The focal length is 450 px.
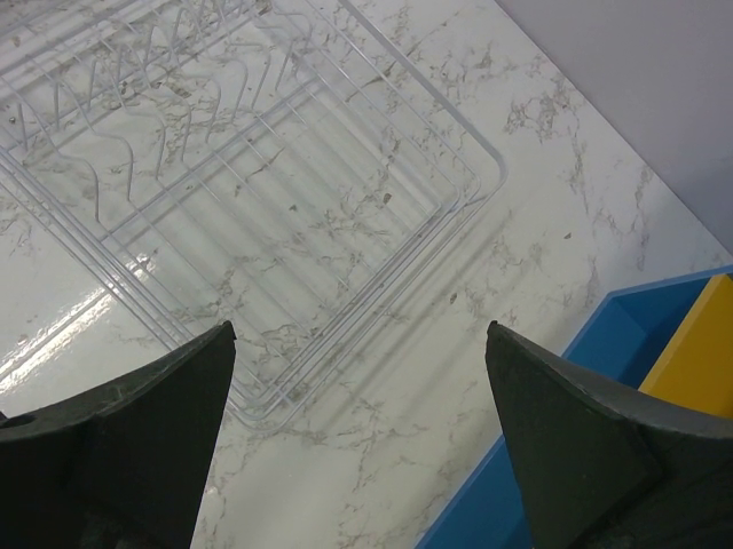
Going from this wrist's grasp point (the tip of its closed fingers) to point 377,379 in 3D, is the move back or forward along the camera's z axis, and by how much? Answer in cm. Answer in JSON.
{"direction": "forward", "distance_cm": 29.1}

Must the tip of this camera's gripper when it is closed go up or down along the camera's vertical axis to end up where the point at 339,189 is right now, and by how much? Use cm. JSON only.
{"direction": "up", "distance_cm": 11.2}

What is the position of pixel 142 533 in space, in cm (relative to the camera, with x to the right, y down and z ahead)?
(-4.4, 5.2, 8.9)

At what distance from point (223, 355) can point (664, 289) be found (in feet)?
1.541

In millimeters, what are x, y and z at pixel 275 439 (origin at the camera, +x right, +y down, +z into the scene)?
(-81, 149, 405)

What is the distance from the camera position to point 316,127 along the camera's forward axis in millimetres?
480

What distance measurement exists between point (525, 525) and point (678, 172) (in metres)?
0.473

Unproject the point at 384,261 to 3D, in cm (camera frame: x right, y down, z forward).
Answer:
(2.1, -1.5, 46.7)

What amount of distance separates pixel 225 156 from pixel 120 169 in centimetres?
9.7

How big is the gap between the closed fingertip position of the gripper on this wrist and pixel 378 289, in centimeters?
31.0

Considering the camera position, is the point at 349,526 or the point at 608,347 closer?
the point at 349,526

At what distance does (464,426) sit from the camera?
1.485ft

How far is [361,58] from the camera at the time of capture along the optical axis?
0.512 metres

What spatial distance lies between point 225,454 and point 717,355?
17.04 inches

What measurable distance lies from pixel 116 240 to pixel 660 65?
607 millimetres

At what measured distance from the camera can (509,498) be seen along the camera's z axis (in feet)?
1.432

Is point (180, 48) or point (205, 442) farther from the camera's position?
point (180, 48)

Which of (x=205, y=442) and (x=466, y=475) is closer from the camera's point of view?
(x=205, y=442)

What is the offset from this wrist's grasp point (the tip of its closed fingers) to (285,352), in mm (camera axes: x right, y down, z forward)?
(-72, 52, 274)

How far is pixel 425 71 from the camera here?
532mm

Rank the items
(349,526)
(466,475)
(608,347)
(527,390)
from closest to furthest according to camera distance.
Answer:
1. (527,390)
2. (349,526)
3. (466,475)
4. (608,347)

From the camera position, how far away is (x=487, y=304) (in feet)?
1.599

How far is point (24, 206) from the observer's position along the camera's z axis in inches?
15.45

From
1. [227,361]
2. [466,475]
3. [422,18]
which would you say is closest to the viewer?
[227,361]

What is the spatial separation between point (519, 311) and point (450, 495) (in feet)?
0.673

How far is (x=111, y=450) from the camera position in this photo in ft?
0.255

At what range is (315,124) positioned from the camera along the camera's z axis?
0.480 meters
